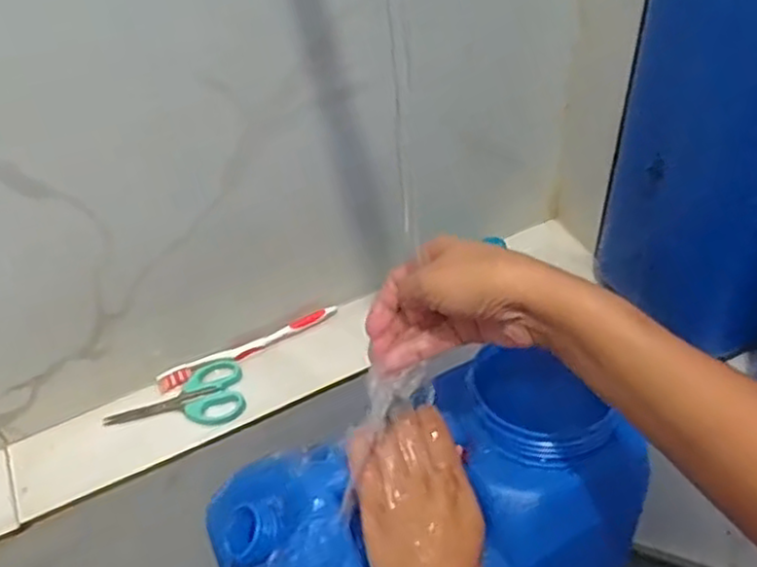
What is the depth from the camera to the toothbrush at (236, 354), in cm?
66.7
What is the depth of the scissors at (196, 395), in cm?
62.4
